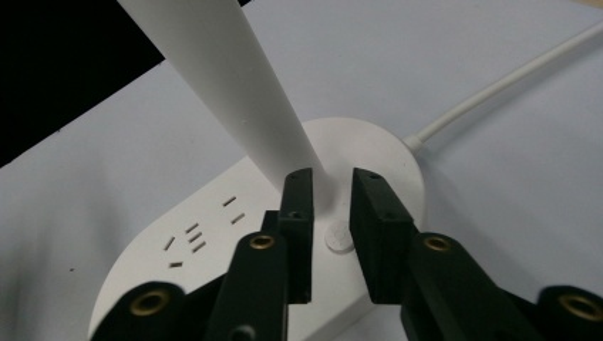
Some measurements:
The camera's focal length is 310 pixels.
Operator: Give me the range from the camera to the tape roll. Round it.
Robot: not in the image
Operator: Do you have the button in sight?
Robot: yes
